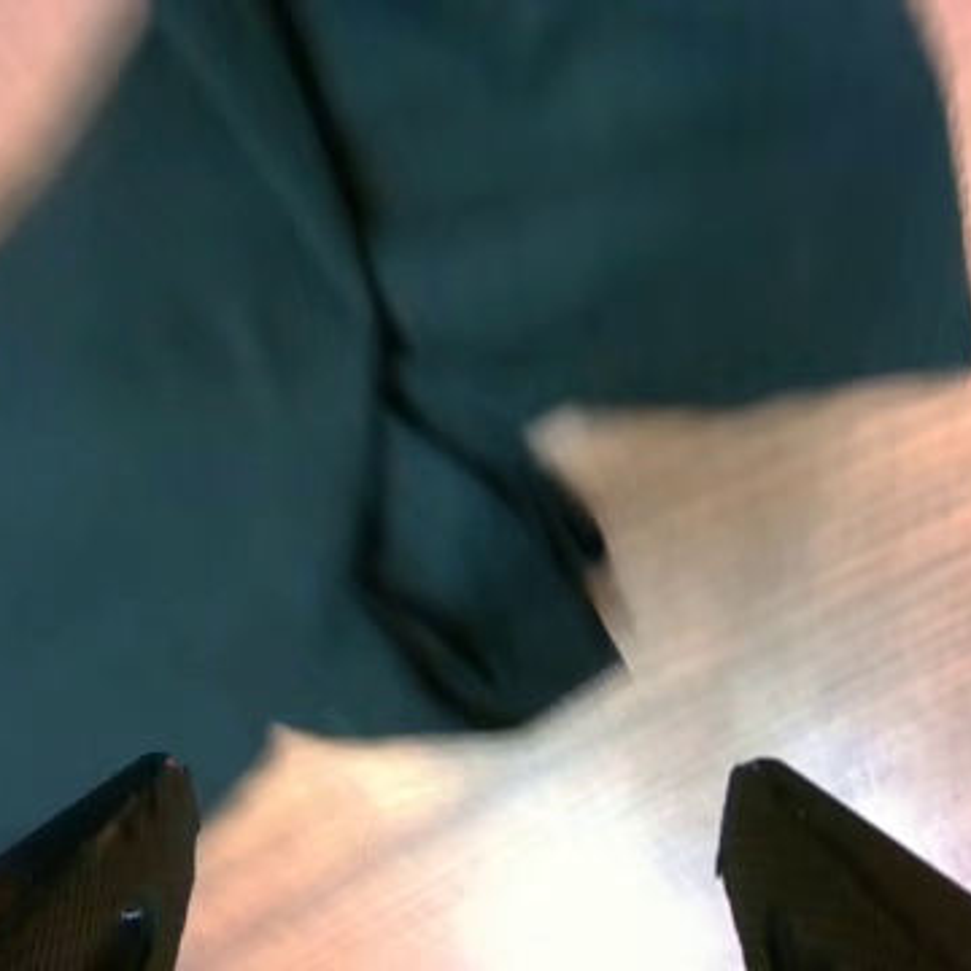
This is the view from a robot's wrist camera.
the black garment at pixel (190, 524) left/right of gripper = left
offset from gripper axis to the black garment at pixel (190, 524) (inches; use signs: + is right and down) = (-3, 2)
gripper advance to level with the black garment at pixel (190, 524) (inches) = 6
